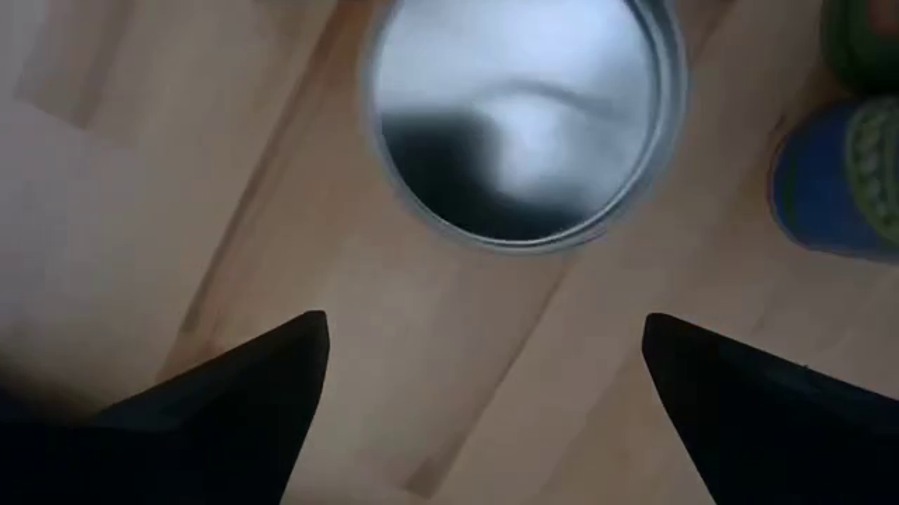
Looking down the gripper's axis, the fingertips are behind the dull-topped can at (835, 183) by 6.7 cm.
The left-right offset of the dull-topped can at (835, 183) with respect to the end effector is 12.9 cm to the right.
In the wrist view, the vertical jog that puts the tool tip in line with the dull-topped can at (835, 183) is 2.5 cm up.
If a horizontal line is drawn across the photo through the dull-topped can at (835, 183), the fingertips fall below it.
